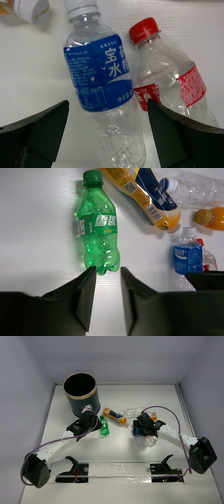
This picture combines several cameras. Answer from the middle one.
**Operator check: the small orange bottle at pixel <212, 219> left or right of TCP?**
Right.

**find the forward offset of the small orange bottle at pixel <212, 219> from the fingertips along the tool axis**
20.8 cm.

